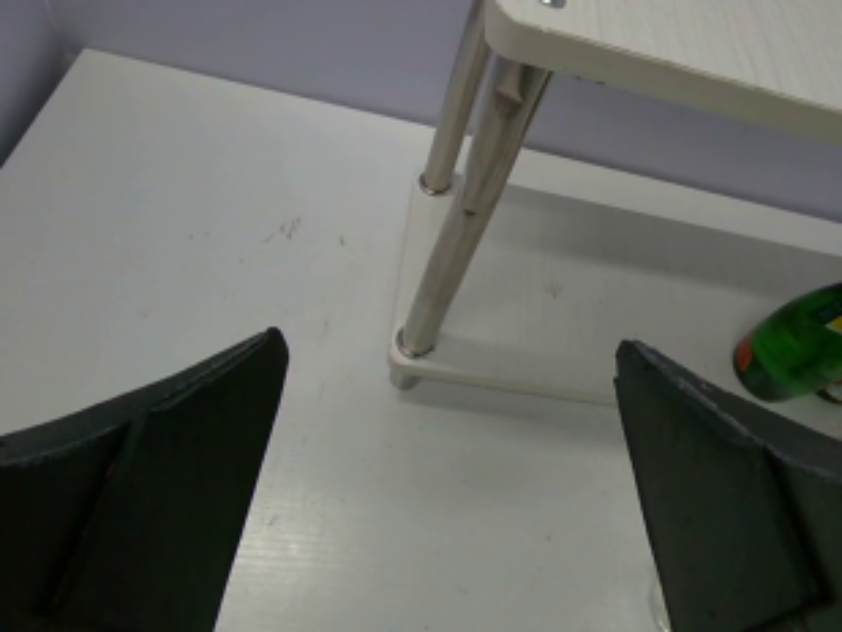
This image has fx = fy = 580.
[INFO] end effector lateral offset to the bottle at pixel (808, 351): Right 25.3 centimeters.
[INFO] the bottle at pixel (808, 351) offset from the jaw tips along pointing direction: 15.1 centimeters.
